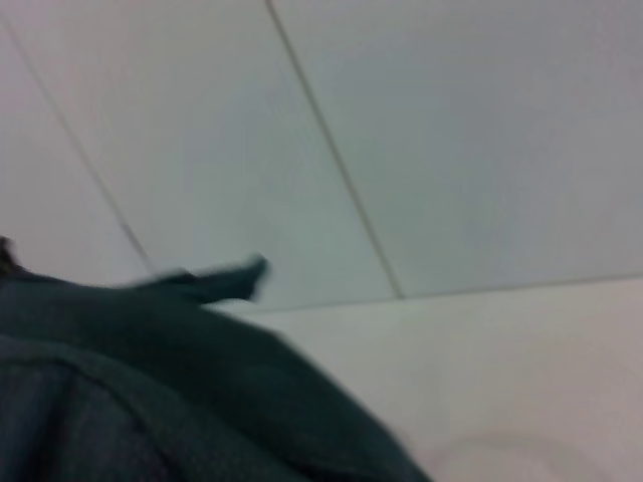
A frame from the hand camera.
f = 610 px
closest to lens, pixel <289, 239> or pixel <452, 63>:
pixel <452, 63>
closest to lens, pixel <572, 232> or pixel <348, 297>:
pixel <572, 232>
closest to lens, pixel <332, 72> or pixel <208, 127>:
pixel <332, 72>
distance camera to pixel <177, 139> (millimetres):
642
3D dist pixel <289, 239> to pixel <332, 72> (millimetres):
190
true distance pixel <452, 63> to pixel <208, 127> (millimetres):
271
